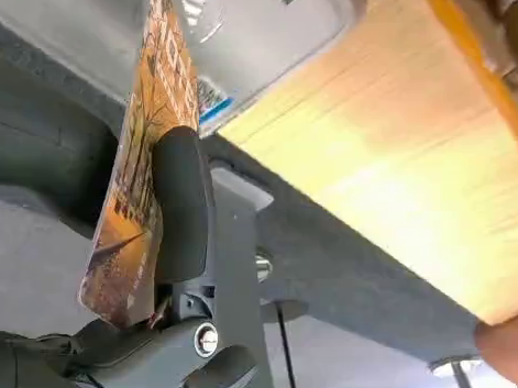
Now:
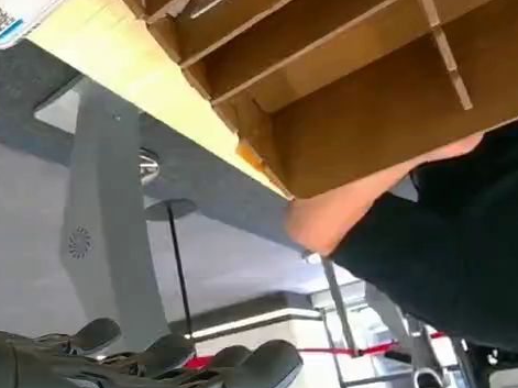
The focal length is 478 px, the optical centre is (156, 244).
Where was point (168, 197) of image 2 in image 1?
[279, 297]
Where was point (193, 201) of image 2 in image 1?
[304, 302]
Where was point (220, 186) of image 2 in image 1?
[337, 287]
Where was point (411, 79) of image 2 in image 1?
out of view
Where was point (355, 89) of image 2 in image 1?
out of view
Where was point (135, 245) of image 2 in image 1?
[253, 355]
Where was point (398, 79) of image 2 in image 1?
out of view
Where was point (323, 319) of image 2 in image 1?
out of view
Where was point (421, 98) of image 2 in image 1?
out of view
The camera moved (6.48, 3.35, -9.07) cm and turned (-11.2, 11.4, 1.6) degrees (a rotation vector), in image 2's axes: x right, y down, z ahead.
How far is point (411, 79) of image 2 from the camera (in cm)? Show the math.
In image 1: out of view, so can't triangulate
Depth ≈ 24.9 cm
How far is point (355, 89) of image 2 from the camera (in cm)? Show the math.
In image 1: out of view, so can't triangulate
Depth ≈ 26.6 cm
